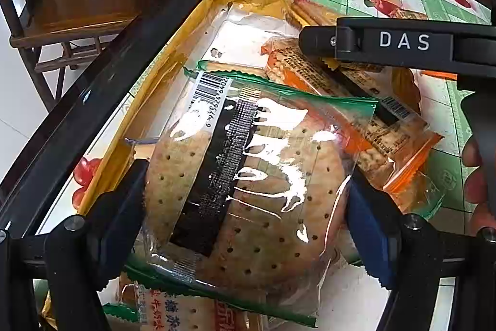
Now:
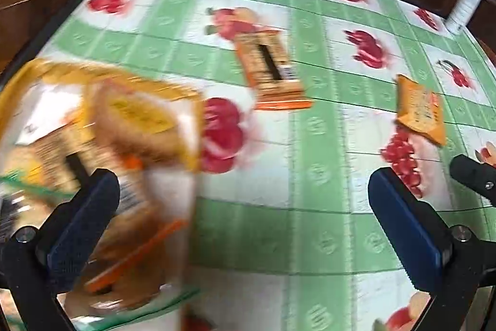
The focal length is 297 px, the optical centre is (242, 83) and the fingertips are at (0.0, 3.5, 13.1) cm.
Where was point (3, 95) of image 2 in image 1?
[201, 6]
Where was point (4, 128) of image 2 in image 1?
[194, 42]
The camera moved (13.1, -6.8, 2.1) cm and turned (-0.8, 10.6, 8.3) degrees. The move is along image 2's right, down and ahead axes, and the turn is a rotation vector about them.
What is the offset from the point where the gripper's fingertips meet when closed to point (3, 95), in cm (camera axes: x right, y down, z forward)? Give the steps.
In image 1: (201, 6)
Lens distortion: too large to triangulate
Depth by eye ≈ 20.2 cm
Right of the camera ≈ -21.5 cm
Down from the camera ≈ 1.0 cm
Offset = (right, down, depth) - fingertips = (-21.5, 1.0, 20.2) - (0.0, 3.5, 13.1) = (-21.5, -2.5, 7.1) cm
If I closed now, would that point be between the fingertips? no
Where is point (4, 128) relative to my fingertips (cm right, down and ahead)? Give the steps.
In image 1: (194, 42)
Lens distortion: too large to triangulate
Depth by eye ≈ 20.0 cm
Right of the camera ≈ -21.5 cm
Down from the camera ≈ 4.0 cm
Offset = (right, down, depth) - fingertips = (-21.5, 4.0, 20.0) - (0.0, 3.5, 13.1) = (-21.5, 0.5, 6.9) cm
If I closed now, would that point be between the fingertips? no
